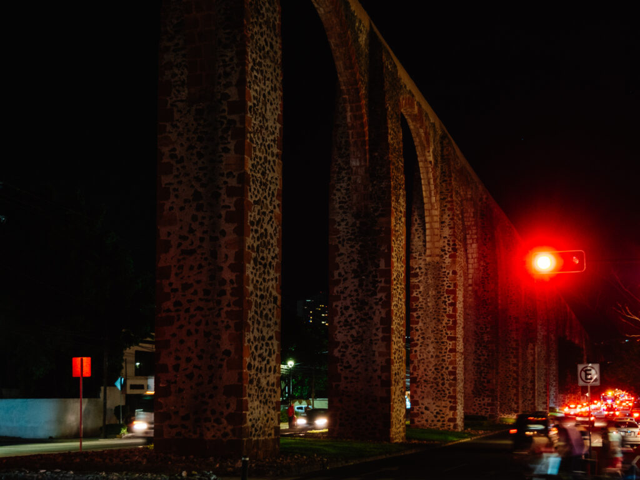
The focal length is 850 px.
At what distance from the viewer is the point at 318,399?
6456 cm

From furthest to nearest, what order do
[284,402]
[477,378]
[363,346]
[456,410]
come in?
[284,402]
[477,378]
[456,410]
[363,346]

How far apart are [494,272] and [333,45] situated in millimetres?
25034

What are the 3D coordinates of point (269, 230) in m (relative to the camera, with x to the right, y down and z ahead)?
(-1.03, -0.19, 17.39)

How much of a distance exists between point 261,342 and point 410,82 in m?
17.0

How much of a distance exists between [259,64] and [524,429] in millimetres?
12184

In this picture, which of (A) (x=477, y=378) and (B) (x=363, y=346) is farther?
(A) (x=477, y=378)

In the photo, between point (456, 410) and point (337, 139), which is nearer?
point (337, 139)

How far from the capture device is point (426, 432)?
31.3 metres

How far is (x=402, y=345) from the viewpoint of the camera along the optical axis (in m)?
26.6

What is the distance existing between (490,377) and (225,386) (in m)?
30.7

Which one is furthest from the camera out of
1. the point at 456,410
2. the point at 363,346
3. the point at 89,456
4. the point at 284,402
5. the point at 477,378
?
the point at 284,402

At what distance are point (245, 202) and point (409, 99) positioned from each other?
15701mm

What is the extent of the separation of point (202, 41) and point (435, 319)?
2041 cm

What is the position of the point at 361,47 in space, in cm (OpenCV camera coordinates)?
(124, -571, 2525)

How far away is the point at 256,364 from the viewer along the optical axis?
16328mm

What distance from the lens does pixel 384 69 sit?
26.2 m

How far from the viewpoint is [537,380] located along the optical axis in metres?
64.7

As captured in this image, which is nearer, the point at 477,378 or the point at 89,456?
the point at 89,456

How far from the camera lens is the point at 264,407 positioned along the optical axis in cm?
1659

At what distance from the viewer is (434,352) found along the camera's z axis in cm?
3450

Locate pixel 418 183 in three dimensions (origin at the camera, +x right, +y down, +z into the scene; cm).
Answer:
(410, -236, 3541)

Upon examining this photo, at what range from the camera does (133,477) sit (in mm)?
12289
